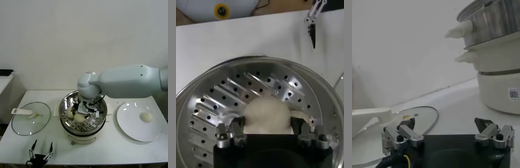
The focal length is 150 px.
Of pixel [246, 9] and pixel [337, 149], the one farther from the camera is pixel [246, 9].
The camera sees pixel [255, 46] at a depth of 41.7 centimeters.
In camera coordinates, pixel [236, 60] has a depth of 19.3 centimeters.
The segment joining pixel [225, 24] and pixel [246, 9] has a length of 54.4 centimeters.
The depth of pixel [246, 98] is 27.3 centimeters.
